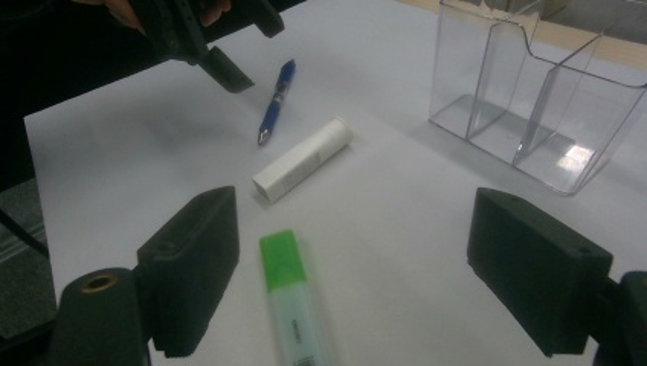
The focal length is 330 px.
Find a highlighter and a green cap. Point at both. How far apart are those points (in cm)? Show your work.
Highlighter: pixel (298, 324), depth ≈ 17.8 cm
Green cap: pixel (280, 250), depth ≈ 21.1 cm
Gap across the image ≈ 3.6 cm
Depth gap = 21.1 − 17.8 = 3.3 cm
Distance = √(gap across the image² + depth gap²) = √(3.6² + 3.3²) = 4.9 cm
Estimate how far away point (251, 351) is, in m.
0.187
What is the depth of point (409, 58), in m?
0.375
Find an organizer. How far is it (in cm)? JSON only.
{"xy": [536, 101], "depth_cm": 20.6}
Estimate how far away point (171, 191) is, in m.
0.281
